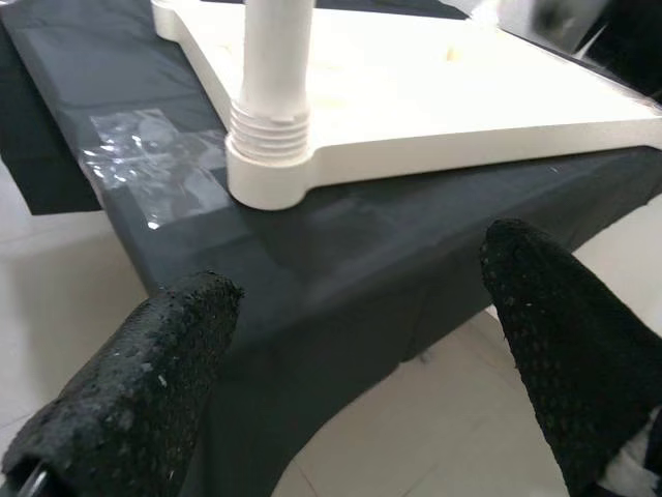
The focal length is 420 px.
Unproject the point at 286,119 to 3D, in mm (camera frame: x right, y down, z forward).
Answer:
(-30, -77, 253)

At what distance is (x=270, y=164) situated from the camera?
0.849ft

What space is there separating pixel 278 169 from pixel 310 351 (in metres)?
0.111

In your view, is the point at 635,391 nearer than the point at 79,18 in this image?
Yes

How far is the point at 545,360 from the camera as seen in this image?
75 millimetres

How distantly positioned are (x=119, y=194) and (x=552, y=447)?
0.903ft

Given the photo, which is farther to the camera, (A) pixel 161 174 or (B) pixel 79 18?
(B) pixel 79 18

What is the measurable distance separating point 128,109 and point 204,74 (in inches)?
3.03

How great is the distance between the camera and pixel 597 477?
0.062 meters

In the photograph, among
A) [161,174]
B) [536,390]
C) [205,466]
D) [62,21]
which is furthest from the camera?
[62,21]

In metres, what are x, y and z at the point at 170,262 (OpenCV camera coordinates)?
(-0.093, 0.008, 0.236)

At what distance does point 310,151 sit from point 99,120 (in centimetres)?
18.1

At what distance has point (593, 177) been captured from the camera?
43.6cm

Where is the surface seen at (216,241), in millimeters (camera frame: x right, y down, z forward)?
(-72, -3, 252)

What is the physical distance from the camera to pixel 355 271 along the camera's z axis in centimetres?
25.5

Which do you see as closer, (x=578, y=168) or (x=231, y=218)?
(x=231, y=218)

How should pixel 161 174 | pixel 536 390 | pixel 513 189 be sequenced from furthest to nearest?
pixel 513 189
pixel 161 174
pixel 536 390

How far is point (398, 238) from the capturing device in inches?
11.11

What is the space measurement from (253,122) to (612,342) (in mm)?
227

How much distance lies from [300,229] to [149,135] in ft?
0.499

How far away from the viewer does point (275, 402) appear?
24.2 centimetres

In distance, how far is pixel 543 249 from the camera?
8.3cm

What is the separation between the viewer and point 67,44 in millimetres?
426
